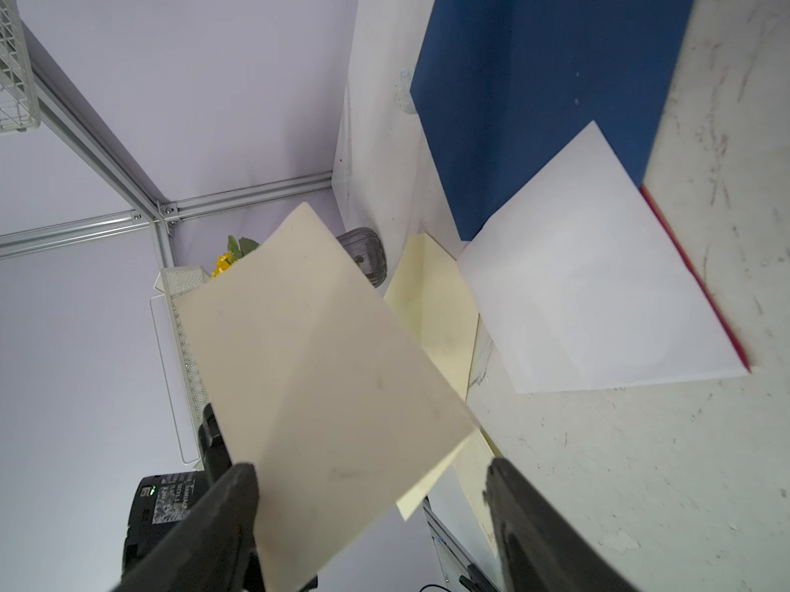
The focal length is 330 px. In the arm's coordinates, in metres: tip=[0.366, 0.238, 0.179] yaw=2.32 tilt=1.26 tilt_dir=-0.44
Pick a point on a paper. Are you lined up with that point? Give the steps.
Paper: at (319, 368)
Where the gripper would land if it went straight down: (761, 321)
Gap right in the image ≈ -0.040 m
Gap up in the image ≈ -0.006 m
Image right, in the arm's axes = (cos(yaw), sin(yaw)) = (cos(2.32), sin(2.32)) = (-0.681, 0.732)
Image up, in the arm's axes = (-sin(yaw), cos(yaw)) = (-0.732, -0.681)
Move = gap right × image right + gap up × image up = -0.040 × (-0.681, 0.732) + (-0.006) × (-0.732, -0.681) = (0.032, -0.025) m
Target = tip + move = (0.366, 0.238) + (0.032, -0.025) = (0.398, 0.213) m
Length of the move = √(0.032² + (-0.025)²) = 0.041 m
Lined up (within 0.02 m)? 0.041 ≥ 0.02, so no
